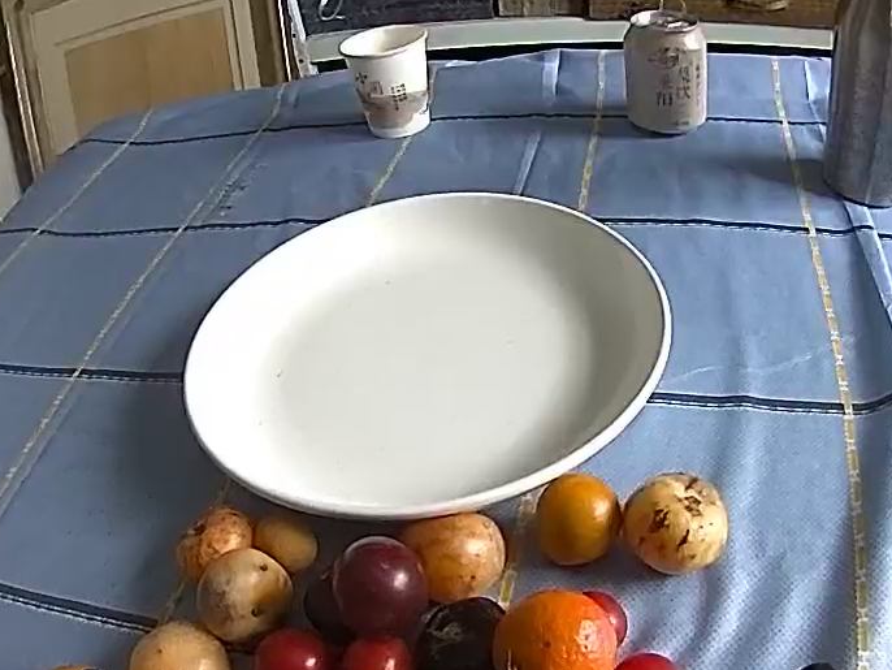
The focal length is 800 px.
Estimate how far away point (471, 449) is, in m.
0.388
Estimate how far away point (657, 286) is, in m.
0.407
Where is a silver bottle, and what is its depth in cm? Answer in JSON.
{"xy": [887, 16], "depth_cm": 40.2}
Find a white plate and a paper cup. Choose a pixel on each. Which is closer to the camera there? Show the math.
White plate: pixel (425, 357), depth ≈ 43.7 cm
Paper cup: pixel (389, 57), depth ≈ 58.0 cm
Comparison: 43.7 < 58.0
Closer to the camera: white plate
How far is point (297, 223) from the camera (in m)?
0.568
